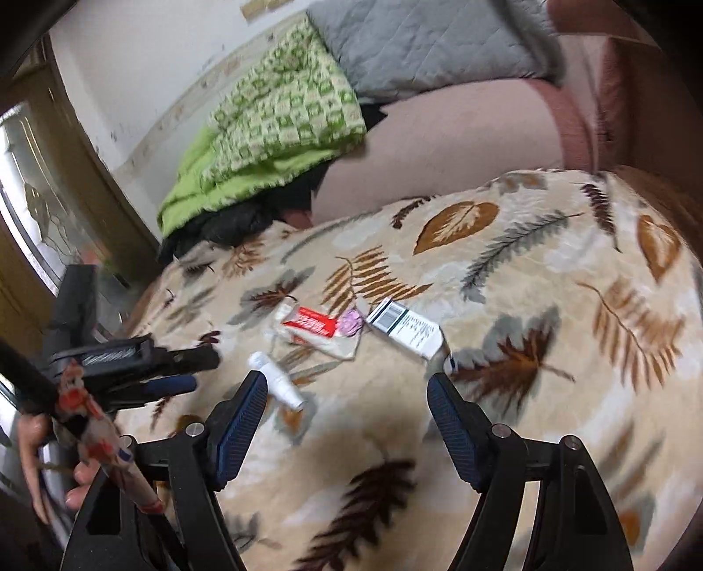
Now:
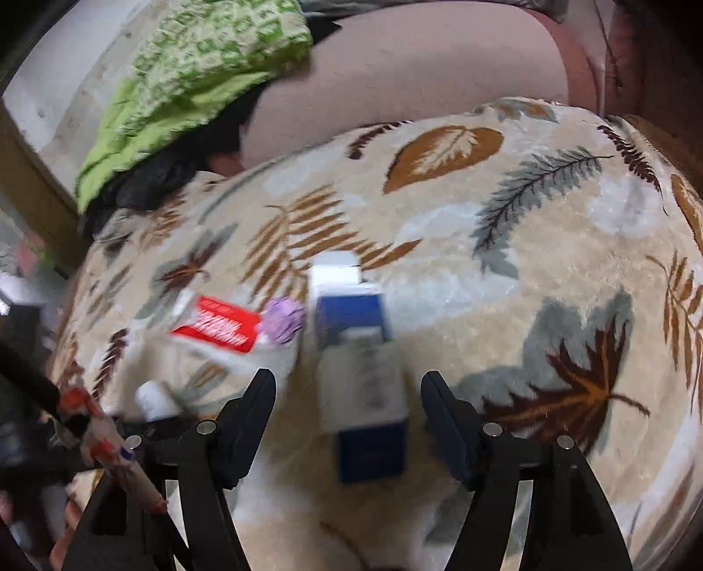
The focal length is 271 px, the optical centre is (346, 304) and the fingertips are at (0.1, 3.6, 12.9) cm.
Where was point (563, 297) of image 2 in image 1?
[512, 312]
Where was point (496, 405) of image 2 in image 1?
[465, 368]
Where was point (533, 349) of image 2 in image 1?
[489, 339]
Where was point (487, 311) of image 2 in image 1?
[464, 320]
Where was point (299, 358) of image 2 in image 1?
[358, 345]
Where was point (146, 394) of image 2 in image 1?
[257, 357]
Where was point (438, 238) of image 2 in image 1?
[442, 282]
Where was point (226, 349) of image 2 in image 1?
[318, 336]
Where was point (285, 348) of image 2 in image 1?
[351, 339]
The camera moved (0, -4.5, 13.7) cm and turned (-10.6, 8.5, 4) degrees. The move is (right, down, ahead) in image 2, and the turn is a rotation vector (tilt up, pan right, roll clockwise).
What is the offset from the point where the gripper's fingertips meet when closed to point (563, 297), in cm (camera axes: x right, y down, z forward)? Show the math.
Match in image 1: (512, 312)
Lens distortion: too large to triangulate
Depth by eye ≈ 12.8 cm
Right of the camera ≈ 13.5 cm
Down from the camera ≈ -0.5 cm
From the fingertips = (right, down, depth) − fingertips = (13.5, -0.5, 12.8) − (0.1, 3.6, 12.9) = (13.4, -4.1, -0.1) cm
Would the fingertips close on that exact spot? no
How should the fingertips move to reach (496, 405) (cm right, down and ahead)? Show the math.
Match in image 1: (465, 368)
Lens distortion: too large to triangulate
Depth by eye ≈ 11.8 cm
Right of the camera ≈ 7.8 cm
Down from the camera ≈ 5.3 cm
From the fingertips = (right, down, depth) − fingertips = (7.8, 5.3, 11.8) − (0.1, 3.6, 12.9) = (7.7, 1.7, -1.1) cm
Would the fingertips close on that exact spot? no
